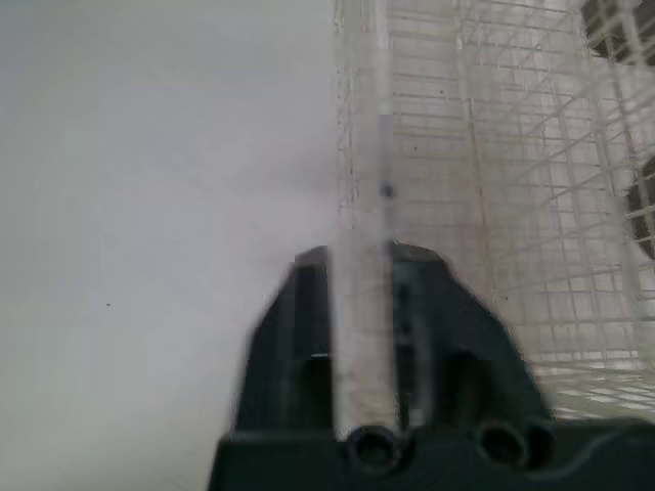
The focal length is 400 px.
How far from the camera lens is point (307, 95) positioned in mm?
205

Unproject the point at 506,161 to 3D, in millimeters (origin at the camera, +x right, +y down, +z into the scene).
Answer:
(96, -47, 216)

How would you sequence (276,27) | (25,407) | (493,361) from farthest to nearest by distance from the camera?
(276,27), (25,407), (493,361)

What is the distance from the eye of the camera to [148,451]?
15.8 cm

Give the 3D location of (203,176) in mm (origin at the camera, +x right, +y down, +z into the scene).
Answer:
(-60, -33, 187)

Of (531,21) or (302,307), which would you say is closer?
(302,307)

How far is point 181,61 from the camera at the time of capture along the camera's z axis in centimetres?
19.7

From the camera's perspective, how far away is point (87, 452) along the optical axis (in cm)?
15.4

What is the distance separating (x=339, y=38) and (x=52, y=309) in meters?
0.192

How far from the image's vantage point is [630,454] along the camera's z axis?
0.167ft

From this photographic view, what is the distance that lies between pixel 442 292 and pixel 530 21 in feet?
0.790

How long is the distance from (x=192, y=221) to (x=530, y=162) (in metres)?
0.181

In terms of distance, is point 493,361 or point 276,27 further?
point 276,27

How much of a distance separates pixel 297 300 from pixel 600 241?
20.4 cm

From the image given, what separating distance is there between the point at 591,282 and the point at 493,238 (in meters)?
0.058

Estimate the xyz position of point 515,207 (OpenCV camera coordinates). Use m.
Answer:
(0.099, -0.021, 0.211)

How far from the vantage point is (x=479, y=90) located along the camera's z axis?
0.224m

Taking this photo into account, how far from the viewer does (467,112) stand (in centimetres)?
22.0

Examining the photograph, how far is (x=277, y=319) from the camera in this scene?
75 millimetres

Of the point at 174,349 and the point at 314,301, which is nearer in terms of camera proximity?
the point at 314,301

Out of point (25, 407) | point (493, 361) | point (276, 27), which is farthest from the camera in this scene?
point (276, 27)

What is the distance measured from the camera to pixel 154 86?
0.192m
